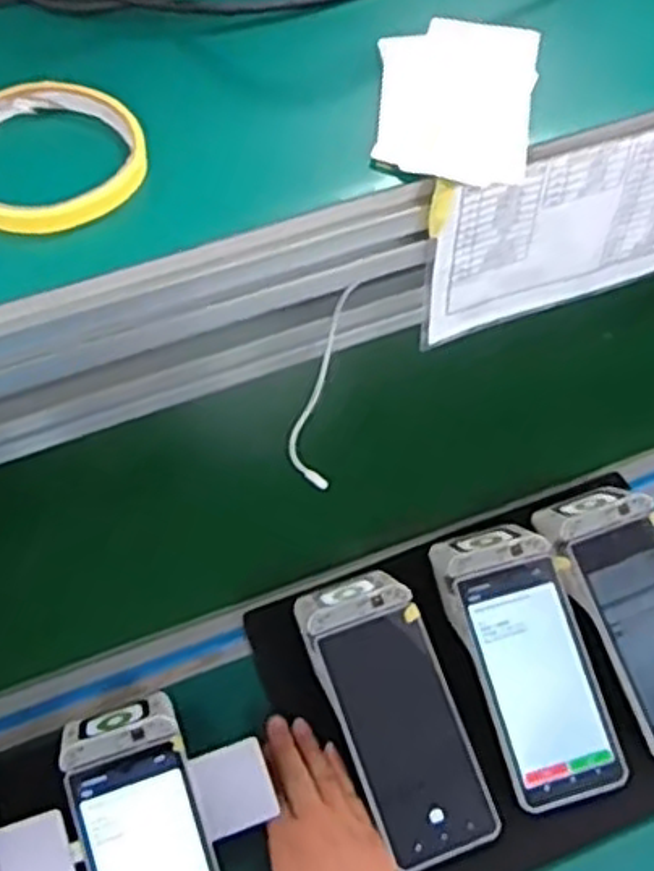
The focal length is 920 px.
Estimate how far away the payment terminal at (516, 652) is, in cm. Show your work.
Endpoints: (481, 531), (575, 803)
Real span ~ 21.5 cm
Apparent span = sqrt((575 - 481)**2 + (803 - 531)**2) = 288 px
Depth = focal length * real span / apparent span = 920 * 21.5 / 288 = 68.7 cm
